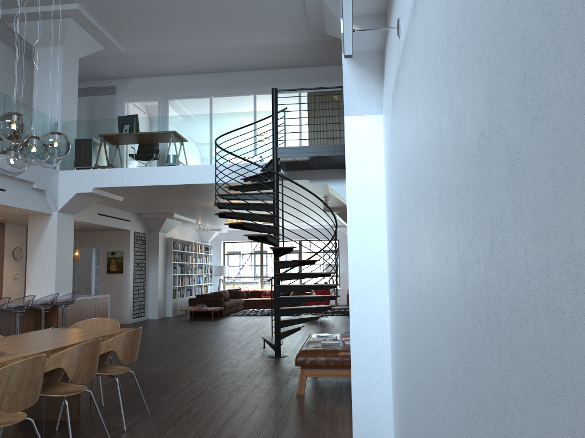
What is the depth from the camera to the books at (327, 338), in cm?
644.6
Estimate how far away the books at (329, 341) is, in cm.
617.7
